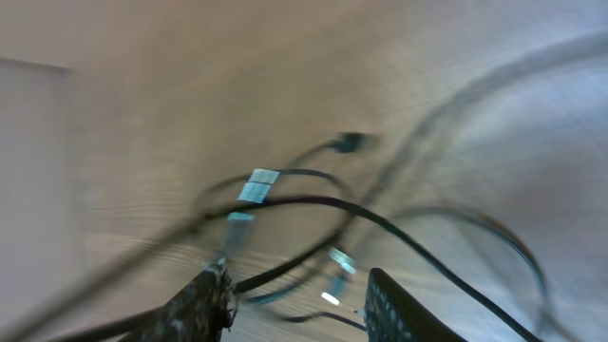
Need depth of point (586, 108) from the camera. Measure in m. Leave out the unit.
0.171
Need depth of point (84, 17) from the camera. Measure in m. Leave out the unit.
0.501
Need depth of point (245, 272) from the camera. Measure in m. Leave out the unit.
0.365
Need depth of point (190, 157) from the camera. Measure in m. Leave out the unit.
0.422
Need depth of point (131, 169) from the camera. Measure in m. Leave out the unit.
0.542
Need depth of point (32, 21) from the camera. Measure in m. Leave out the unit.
0.500
